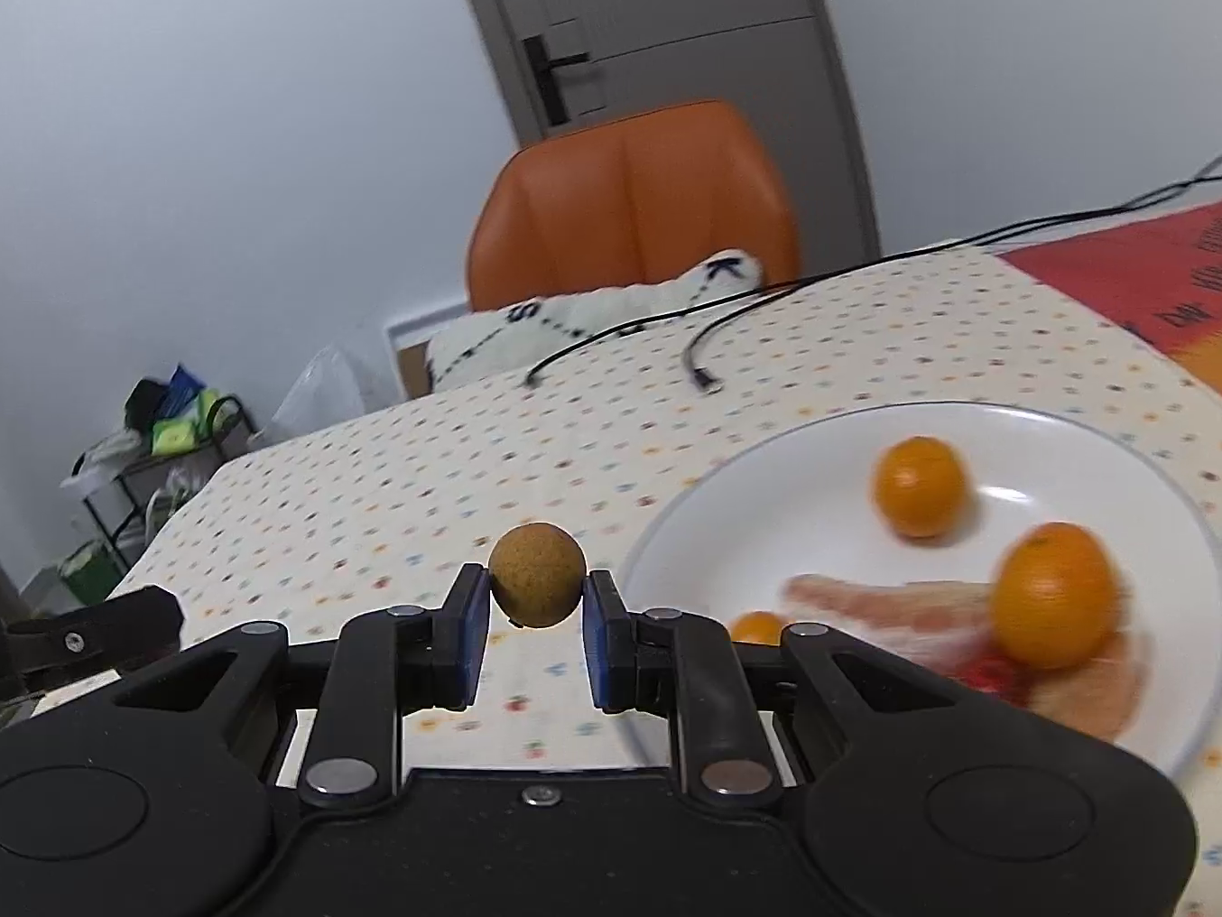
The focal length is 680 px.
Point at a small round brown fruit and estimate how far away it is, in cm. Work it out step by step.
Position in the image: (538, 575)
Opposite edges: (529, 523), (548, 626)
Span in the image = sqrt((548 - 529)**2 + (626 - 523)**2) = 105 px
Physical span ~ 2.2 cm
Depth = focal length * physical span / span in the image = 680 * 2.2 / 105 = 14.2 cm
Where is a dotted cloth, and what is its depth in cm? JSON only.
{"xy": [432, 475], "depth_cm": 42.9}
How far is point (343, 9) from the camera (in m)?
1.42
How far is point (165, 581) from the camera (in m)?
0.41
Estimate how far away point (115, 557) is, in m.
1.82
